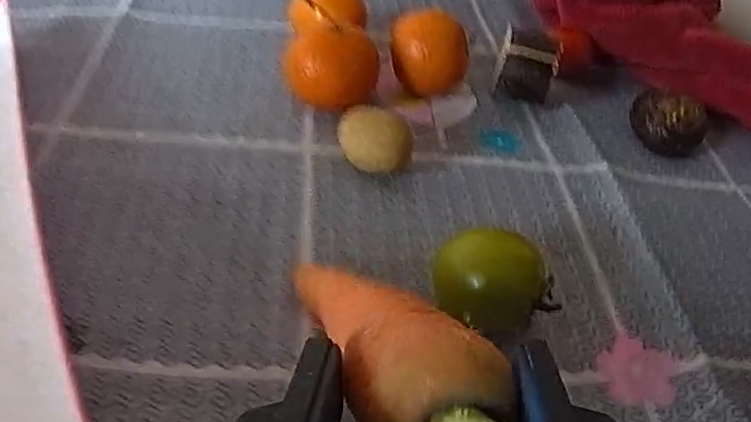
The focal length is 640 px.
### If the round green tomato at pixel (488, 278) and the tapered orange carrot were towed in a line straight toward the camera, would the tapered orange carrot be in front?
Yes

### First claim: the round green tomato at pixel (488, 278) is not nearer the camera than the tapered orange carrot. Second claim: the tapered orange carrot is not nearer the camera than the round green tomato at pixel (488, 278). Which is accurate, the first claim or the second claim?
The first claim

